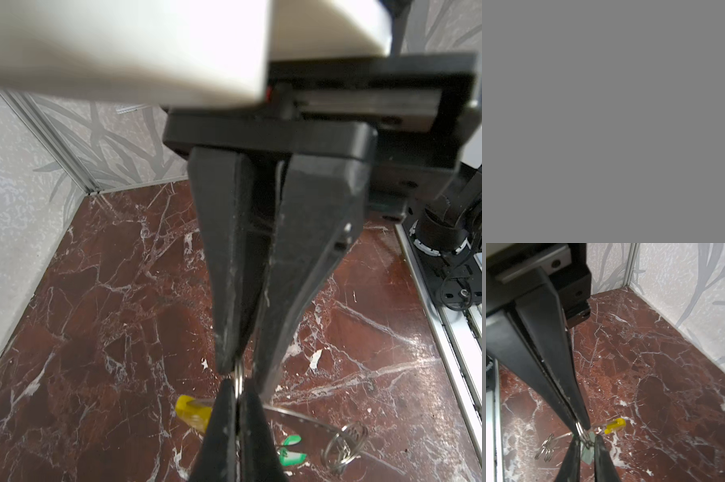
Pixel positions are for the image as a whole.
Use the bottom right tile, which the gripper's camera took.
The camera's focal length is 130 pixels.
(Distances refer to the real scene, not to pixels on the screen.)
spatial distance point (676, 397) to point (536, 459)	42.0 centimetres
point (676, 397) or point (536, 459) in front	point (536, 459)
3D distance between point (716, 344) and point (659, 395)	30.5 centimetres
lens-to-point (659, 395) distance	44.0 centimetres
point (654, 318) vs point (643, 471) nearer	point (643, 471)
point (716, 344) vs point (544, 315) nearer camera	point (544, 315)
